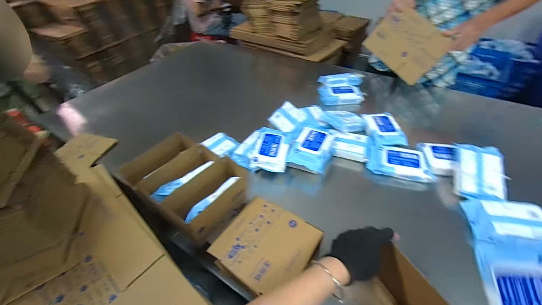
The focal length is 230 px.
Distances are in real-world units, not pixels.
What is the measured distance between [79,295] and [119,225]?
0.193 metres

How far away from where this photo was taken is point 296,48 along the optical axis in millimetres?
1440

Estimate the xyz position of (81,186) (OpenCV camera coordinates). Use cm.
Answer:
(-46.9, 8.4, 57.9)

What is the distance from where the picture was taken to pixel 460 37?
0.865 metres

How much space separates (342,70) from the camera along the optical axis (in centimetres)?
173.8

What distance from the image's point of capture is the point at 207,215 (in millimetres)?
524

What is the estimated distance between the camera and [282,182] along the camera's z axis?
0.771 metres

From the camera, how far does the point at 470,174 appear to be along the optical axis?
64.2cm

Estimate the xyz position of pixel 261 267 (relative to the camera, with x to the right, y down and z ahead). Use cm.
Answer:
(-1.9, 22.8, 46.6)

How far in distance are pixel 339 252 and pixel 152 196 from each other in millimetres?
447

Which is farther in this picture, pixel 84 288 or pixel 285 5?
pixel 285 5

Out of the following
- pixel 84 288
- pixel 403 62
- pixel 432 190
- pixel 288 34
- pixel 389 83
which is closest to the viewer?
pixel 84 288

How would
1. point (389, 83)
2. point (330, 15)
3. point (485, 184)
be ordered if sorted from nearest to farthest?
point (485, 184)
point (389, 83)
point (330, 15)

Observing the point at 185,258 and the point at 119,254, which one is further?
the point at 185,258

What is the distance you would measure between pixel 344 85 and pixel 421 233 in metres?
0.662

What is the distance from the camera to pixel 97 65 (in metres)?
2.041

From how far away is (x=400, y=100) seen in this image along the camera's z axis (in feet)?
4.191

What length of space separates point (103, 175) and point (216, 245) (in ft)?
1.210

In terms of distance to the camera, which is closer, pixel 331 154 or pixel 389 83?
pixel 331 154

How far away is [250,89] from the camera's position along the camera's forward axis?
2.317m

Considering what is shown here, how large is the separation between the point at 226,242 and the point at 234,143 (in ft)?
1.233

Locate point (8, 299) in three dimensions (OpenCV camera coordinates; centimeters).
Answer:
(-48.4, 27.1, 43.2)

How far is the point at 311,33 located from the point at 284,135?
36.75 inches
